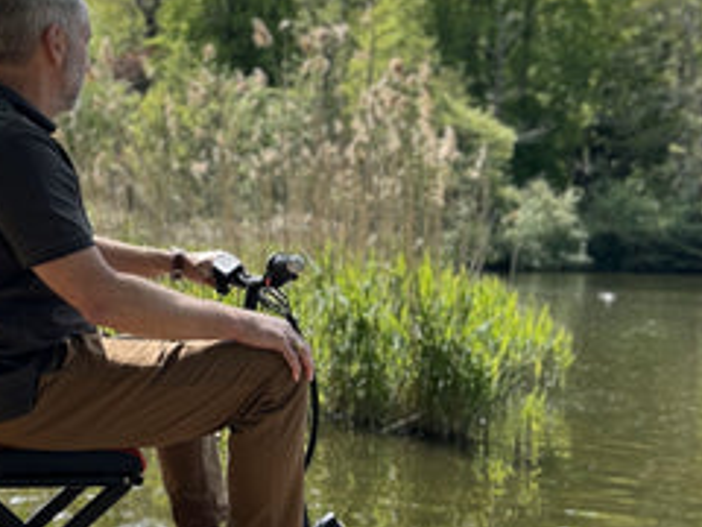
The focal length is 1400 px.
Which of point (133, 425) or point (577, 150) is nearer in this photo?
point (133, 425)

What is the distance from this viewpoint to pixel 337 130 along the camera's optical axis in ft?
33.7

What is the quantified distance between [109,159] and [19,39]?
7.45 metres

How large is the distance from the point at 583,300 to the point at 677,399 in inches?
548

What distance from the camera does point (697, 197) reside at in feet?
137

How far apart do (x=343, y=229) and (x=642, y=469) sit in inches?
95.4

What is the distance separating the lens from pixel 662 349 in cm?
1687

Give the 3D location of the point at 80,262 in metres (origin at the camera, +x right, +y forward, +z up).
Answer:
(-0.53, 2.72, 0.00)

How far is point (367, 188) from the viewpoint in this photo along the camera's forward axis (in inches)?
375

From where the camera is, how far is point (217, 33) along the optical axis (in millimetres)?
47041

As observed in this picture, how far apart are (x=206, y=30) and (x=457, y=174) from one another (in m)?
37.4

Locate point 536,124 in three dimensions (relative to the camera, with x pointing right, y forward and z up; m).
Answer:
(6.02, 46.87, 4.55)

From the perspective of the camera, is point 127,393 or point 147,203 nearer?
point 127,393

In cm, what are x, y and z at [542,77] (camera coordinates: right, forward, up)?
(614, 4645, 602)

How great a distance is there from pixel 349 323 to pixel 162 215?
6.26 feet

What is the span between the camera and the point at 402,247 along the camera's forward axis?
9.30 meters

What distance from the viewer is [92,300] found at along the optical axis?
274 cm

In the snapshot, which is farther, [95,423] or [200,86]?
[200,86]

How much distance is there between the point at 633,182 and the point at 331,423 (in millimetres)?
35131

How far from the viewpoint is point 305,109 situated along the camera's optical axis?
40.4 feet

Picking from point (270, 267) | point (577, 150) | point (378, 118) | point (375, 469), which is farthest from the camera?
point (577, 150)

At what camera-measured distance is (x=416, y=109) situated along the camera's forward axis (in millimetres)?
9937

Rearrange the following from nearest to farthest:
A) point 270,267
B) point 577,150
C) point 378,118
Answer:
point 270,267
point 378,118
point 577,150
